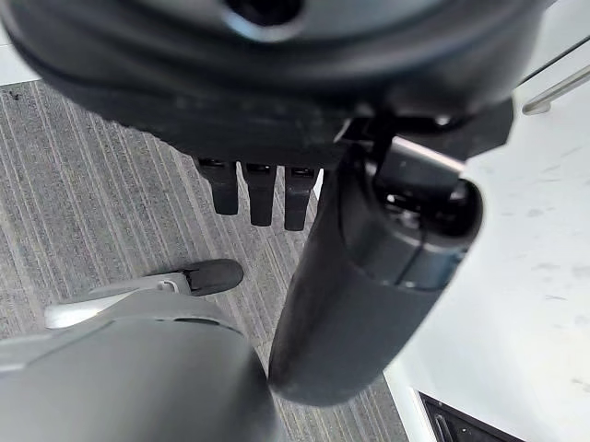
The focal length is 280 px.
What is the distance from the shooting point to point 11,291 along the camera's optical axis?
0.484m

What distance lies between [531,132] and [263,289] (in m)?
0.533

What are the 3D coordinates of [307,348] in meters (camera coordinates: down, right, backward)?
(0.029, 0.000, -0.069)

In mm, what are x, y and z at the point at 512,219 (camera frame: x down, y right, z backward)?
(-11, 203, -279)

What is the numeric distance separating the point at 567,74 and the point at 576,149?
0.185 ft

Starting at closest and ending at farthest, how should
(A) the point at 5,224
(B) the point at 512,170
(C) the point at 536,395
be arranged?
1. (B) the point at 512,170
2. (C) the point at 536,395
3. (A) the point at 5,224

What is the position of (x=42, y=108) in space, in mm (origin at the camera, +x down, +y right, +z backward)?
(-229, -496, -517)

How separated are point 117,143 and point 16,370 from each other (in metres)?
0.598

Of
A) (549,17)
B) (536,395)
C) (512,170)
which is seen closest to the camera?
(549,17)

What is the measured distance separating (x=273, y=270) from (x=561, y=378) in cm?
49.5

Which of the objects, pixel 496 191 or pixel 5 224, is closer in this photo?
pixel 496 191

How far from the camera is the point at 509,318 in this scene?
1.060ft

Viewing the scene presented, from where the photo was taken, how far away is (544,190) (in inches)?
9.57

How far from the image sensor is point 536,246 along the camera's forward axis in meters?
0.267

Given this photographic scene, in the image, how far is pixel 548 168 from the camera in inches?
9.22

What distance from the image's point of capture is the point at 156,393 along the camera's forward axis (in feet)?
0.281

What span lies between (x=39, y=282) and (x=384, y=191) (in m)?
0.677

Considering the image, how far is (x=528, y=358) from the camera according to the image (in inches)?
12.53

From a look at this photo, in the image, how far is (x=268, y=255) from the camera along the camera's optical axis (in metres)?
0.638

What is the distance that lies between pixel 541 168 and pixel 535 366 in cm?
22.8

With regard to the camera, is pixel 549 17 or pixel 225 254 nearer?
pixel 549 17

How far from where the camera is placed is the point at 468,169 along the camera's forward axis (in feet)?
0.993
